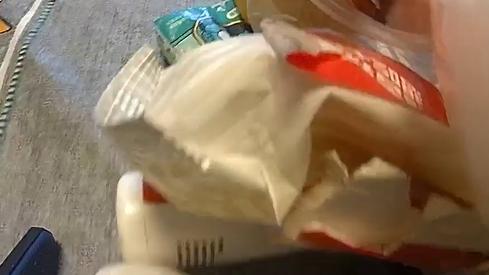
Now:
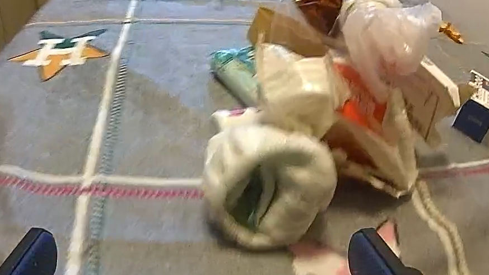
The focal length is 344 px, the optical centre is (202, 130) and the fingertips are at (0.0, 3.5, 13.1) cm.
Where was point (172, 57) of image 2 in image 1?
[104, 23]
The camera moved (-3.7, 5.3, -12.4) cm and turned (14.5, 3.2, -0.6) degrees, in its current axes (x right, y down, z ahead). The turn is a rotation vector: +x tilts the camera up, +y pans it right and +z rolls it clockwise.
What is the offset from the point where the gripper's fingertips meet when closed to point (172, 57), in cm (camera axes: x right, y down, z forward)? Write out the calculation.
Match in image 1: (104, 23)
Lens distortion: small
Corrected for the turn = (104, 23) rotated by (-14.5, -3.2, 0.6) degrees = (88, 111)
Disparity in x = 88 - 172 = -84 px
Pixels from centre = 88 - 202 = -114 px
Depth = (focal length * move right - pixels from centre * move ahead) / disparity = (344 * (-3.7) - (-114) * (-12.4)) / (-84) = (-1272.8 - 1413.6) / (-84) = -2686.4 / (-84) = 32.0 cm
Right of the camera = (x - centre x) * depth / focal length = (172 - 202) * 32.0 / 344 = -2.8 cm
Down from the camera = (y - centre y) * depth / focal length = (57 - 130) * 32.0 / 344 = -6.8 cm
From the fingertips = (right, down, depth) - fingertips = (-2.8, -6.8, 32.0) - (0.0, 3.5, 13.1) = (-2.8, -10.3, 18.9) cm
Is that point where the fingertips would close? no
